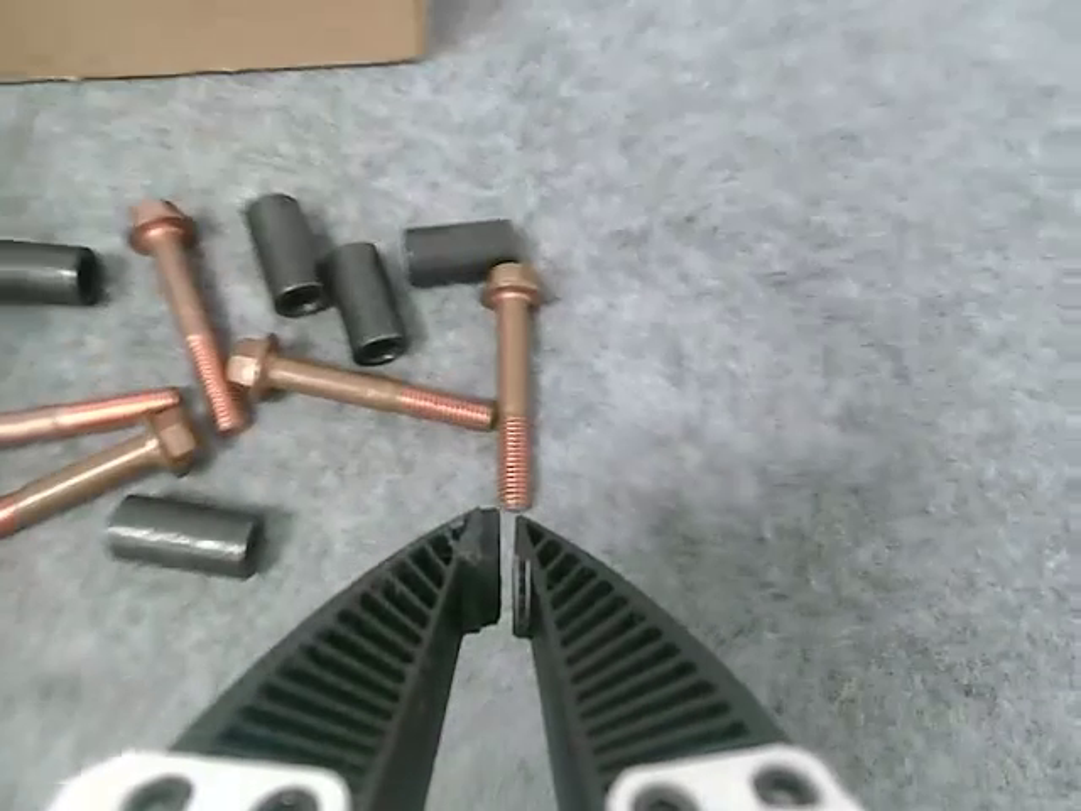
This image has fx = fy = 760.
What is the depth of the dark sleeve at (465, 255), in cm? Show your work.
True span ≈ 1.8 cm
Edges: (462, 224), (468, 283)
Apparent span = √((468 - 462)² + (283 - 224)²) = 59 px
Distance = focal length · true span / apparent span = 760 · 1.8 / 59 = 23.2 cm
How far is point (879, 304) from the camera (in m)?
0.263
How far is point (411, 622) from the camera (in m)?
0.103
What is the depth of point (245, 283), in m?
0.239
